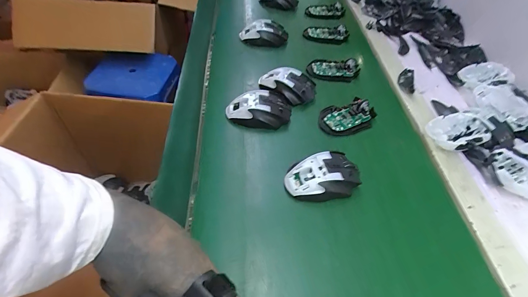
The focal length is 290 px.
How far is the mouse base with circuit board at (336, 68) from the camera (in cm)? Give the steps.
Opposite edges: (306, 71), (360, 69)
True size ≈ 12.0 cm
Size in pixels = √((360 - 306)² + (71 - 69)²) = 54 px
Depth = focal length · true size / size in pixels = 290 · 12.0 / 54 = 64.4 cm
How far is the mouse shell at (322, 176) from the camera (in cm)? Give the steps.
Opposite edges: (283, 184), (359, 171)
True size ≈ 11.6 cm
Size in pixels = √((359 - 283)² + (184 - 171)²) = 77 px
Depth = focal length · true size / size in pixels = 290 · 11.6 / 77 = 43.7 cm
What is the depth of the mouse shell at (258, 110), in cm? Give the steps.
Opposite edges: (226, 107), (291, 112)
True size ≈ 12.0 cm
Size in pixels = √((291 - 226)² + (112 - 107)²) = 65 px
Depth = focal length · true size / size in pixels = 290 · 12.0 / 65 = 53.5 cm
